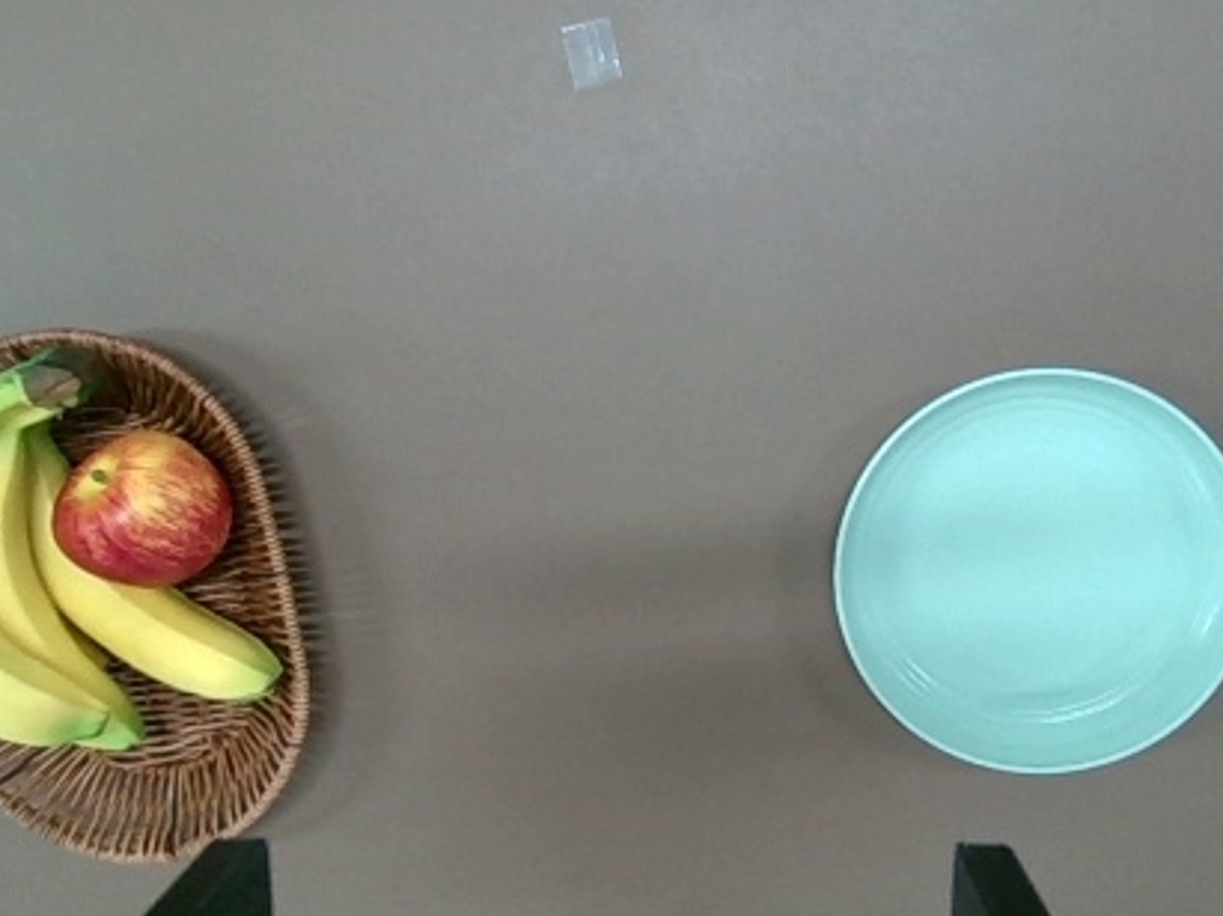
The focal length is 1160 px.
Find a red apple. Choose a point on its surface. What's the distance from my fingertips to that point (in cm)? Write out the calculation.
Where the fingertips would meet: pixel (615, 868), depth ≈ 16.4 cm
Red apple: pixel (147, 507), depth ≈ 52.7 cm
Forward = object depth - fingertip depth = 52.7 - 16.4 = 36.3 cm
Right of the fingertips ≈ -23.8 cm
Down from the fingertips ≈ -2.8 cm
Total distance = √(forward² + right² + down²) = √(36.3² + (-23.8)² + (-2.8)²) = 43.5 cm
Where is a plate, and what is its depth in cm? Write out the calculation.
Location: (1045, 539)
Edges: (1045, 370), (1045, 771)
Span in pixels = 771 - 370 = 401 px
Actual span ≈ 19.6 cm
Distance from the camera = focal length × actual span / span in pixels = 1160 × 19.6 / 401 = 56.7 cm
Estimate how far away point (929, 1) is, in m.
0.534
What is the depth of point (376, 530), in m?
0.595
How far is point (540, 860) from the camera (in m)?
0.613
